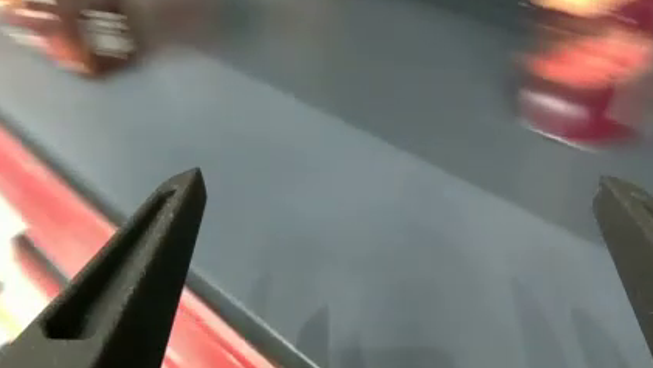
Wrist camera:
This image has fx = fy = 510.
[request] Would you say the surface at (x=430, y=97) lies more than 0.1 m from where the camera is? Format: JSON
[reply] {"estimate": true}
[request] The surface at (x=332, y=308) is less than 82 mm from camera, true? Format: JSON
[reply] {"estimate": false}
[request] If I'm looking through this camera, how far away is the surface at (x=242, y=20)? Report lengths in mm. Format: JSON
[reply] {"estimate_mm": 364}
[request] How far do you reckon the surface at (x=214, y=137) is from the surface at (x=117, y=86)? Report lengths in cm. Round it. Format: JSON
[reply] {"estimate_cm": 9}
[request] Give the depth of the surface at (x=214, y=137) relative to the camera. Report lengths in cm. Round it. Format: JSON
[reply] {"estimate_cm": 27}
